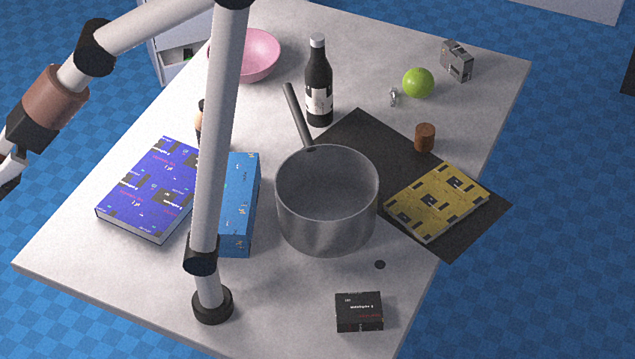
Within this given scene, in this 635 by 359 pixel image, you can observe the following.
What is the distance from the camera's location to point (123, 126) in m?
2.849

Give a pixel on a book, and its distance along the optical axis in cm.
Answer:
[154,192], 167.6 cm

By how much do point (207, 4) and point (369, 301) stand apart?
2.260 ft

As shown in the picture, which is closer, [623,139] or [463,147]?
[463,147]

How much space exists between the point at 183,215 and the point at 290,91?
1.101 ft

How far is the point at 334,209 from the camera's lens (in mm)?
1666

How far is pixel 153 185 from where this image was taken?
1689 millimetres

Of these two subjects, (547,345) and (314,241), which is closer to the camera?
(314,241)

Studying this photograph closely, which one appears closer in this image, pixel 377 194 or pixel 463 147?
pixel 377 194

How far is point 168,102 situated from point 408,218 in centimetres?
64.0

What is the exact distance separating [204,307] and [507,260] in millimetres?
1217

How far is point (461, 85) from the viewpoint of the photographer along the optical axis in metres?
1.912

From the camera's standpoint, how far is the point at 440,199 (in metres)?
1.660

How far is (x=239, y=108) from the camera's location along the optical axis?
1878mm

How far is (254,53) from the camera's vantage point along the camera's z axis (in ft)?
6.530

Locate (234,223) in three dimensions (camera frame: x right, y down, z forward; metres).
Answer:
(-0.158, 0.083, 1.558)

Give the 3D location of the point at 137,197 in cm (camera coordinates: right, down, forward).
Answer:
(-36.4, 3.7, 166.8)

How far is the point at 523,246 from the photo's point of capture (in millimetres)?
2460
